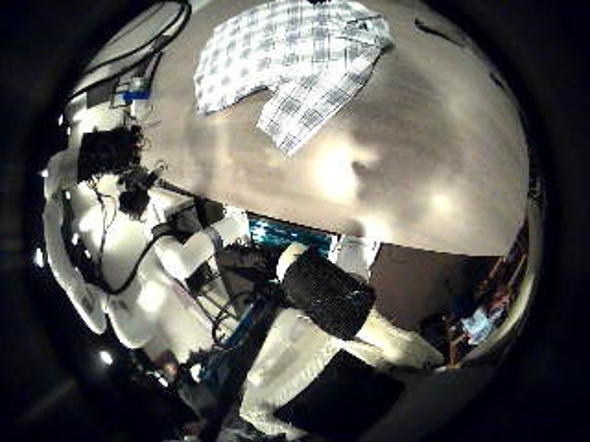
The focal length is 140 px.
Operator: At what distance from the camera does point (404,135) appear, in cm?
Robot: Approximately 17.6 cm.
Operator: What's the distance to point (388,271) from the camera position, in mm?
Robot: 1075 mm.
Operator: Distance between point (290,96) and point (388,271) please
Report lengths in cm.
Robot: About 145.1 cm, straight-line.
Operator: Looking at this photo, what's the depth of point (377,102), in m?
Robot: Approximately 0.172 m.
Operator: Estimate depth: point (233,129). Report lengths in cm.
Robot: That's 31.3 cm.
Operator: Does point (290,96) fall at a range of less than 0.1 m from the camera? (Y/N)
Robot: N
